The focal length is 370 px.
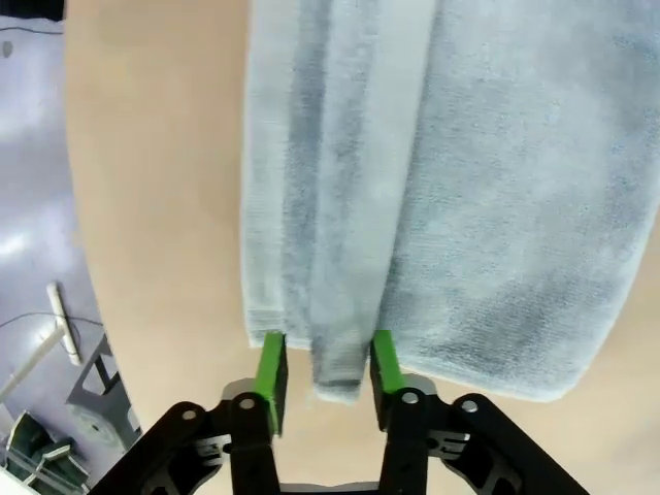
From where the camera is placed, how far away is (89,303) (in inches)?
55.96

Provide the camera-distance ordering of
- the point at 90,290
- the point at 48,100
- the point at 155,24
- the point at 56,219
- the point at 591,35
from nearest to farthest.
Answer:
the point at 591,35 → the point at 155,24 → the point at 48,100 → the point at 56,219 → the point at 90,290

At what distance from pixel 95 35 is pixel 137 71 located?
0.032 meters

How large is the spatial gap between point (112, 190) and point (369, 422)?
183mm

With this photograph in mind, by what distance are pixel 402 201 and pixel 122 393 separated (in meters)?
1.457

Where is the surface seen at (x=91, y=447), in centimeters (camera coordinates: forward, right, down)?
(213.1, -177.6, 144.5)

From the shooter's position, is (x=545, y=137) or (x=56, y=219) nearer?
(x=545, y=137)

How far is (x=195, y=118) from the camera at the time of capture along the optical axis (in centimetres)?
13.5

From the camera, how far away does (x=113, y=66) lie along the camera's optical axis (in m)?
0.128

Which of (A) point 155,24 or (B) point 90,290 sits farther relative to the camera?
(B) point 90,290

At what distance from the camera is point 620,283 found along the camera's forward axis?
130 mm

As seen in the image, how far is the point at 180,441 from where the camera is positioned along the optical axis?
3.44 inches

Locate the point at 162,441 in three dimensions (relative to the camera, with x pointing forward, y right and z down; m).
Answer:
(0.086, -0.045, 0.051)

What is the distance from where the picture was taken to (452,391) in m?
0.170

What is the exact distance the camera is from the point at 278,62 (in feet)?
0.398

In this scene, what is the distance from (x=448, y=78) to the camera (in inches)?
4.53

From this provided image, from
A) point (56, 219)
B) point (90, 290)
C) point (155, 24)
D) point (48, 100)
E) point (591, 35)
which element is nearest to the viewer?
point (591, 35)

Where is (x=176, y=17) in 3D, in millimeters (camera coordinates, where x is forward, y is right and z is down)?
(117, -59, -92)

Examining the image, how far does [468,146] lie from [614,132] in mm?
64

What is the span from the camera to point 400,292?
150 mm

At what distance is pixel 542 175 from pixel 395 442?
0.354ft

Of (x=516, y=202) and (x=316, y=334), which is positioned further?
(x=316, y=334)

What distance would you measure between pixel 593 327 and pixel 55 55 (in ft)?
5.049
